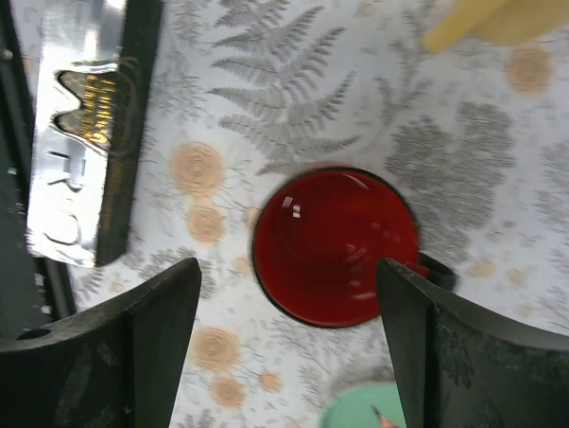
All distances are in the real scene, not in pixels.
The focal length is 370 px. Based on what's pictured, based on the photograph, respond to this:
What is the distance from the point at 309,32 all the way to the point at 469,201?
0.164 meters

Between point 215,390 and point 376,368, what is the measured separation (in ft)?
0.449

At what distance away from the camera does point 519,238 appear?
270 millimetres

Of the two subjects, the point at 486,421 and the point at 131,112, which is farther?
the point at 131,112

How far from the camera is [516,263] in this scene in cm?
27.4

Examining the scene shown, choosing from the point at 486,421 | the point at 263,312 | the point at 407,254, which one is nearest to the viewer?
the point at 486,421

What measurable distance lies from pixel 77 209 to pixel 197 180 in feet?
0.265

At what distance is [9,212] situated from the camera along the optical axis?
0.288 meters

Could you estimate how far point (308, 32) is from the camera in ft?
0.820

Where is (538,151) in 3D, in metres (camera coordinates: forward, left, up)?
(0.257, -0.179, 0.044)

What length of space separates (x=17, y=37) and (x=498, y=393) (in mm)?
338

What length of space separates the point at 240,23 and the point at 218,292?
0.196m

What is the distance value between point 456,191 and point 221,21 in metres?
0.202

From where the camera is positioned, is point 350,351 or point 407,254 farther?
point 350,351

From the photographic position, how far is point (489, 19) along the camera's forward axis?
0.241m

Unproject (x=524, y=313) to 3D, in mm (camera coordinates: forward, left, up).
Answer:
(282, -187, -78)

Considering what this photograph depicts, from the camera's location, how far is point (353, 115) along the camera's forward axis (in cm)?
25.9

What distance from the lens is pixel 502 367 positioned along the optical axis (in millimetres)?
60

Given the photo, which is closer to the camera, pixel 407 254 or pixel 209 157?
pixel 407 254

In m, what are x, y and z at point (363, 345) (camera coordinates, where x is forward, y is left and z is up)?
(0.295, -0.064, -0.106)

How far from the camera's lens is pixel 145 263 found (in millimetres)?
291

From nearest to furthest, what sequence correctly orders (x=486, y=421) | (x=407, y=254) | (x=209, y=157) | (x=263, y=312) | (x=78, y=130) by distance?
(x=486, y=421), (x=407, y=254), (x=78, y=130), (x=209, y=157), (x=263, y=312)

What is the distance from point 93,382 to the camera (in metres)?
0.071
